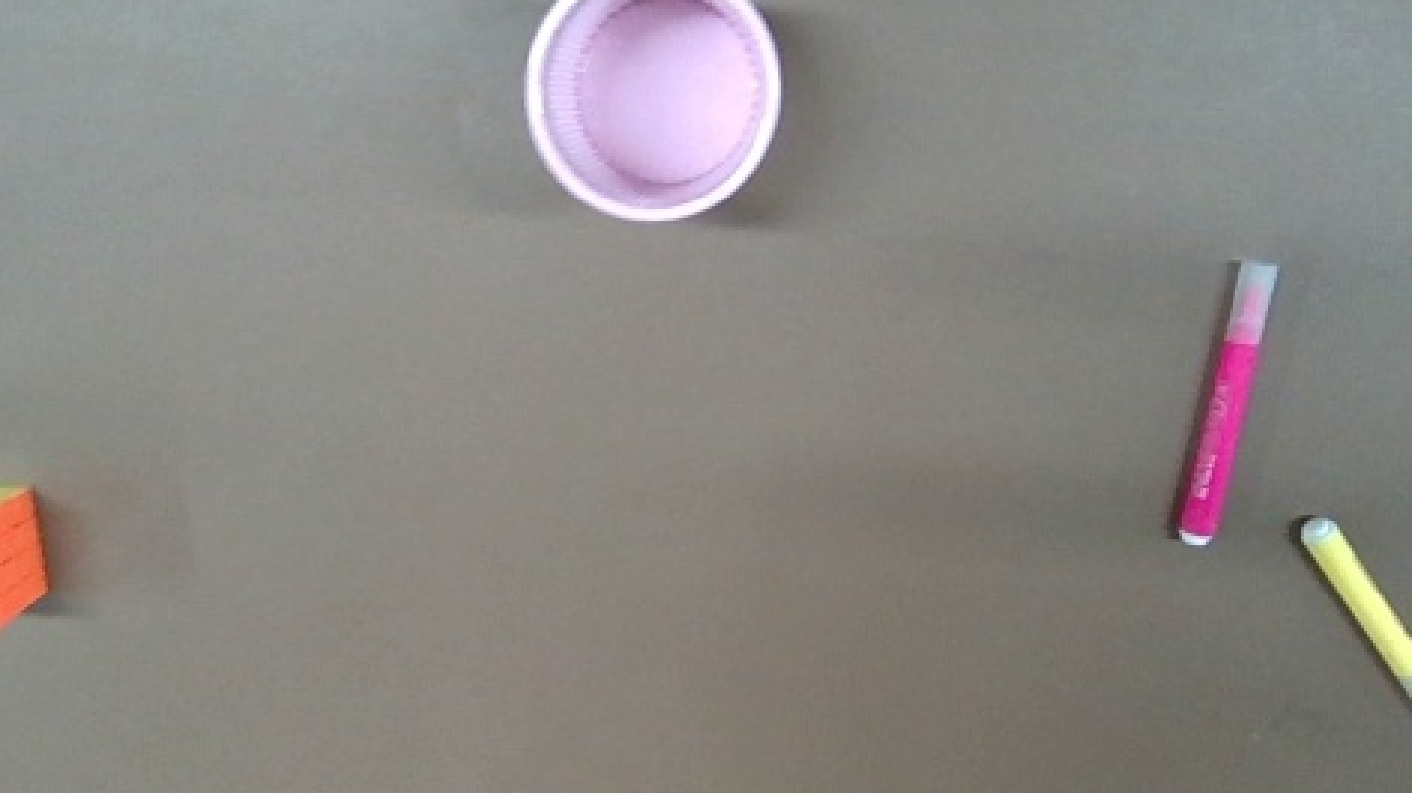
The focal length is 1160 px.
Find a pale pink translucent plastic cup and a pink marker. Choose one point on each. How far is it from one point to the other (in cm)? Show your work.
Pale pink translucent plastic cup: pixel (656, 61), depth ≈ 49.0 cm
Pink marker: pixel (1216, 459), depth ≈ 53.0 cm
Offset across the image ≈ 30.6 cm
Depth offset = 53.0 - 49.0 = 4.0 cm
Total distance = sqrt(offset across the image^2 + depth offset^2) = sqrt(30.6^2 + 4.0^2) = 30.9 cm
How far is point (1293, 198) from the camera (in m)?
0.498
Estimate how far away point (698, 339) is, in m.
0.537
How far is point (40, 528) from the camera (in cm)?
59.4
